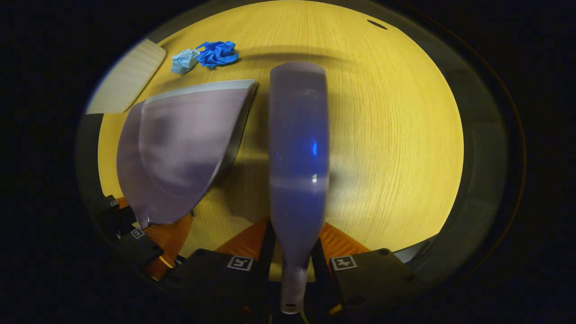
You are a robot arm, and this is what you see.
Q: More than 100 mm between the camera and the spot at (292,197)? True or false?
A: False
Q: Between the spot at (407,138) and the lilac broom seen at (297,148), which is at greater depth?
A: The spot at (407,138)
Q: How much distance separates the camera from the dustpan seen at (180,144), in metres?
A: 0.123 m
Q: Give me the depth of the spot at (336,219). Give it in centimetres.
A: 13.2 cm
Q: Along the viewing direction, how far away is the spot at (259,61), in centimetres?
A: 11.2 cm
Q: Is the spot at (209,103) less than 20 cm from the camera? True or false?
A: True
